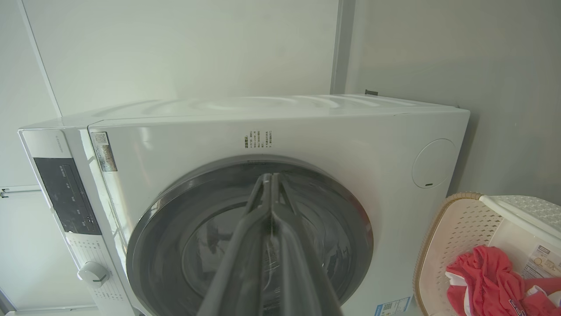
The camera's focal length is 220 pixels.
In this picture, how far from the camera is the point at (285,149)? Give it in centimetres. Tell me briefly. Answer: The camera is separated from the point at (285,149) by 38.4 centimetres.
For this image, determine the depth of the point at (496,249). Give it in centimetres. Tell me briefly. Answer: The z-distance from the camera to the point at (496,249) is 38.1 centimetres.
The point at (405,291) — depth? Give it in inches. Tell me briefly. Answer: The distance between the lens and the point at (405,291) is 23.9 inches.
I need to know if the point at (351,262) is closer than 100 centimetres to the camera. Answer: yes
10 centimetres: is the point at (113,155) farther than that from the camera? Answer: yes
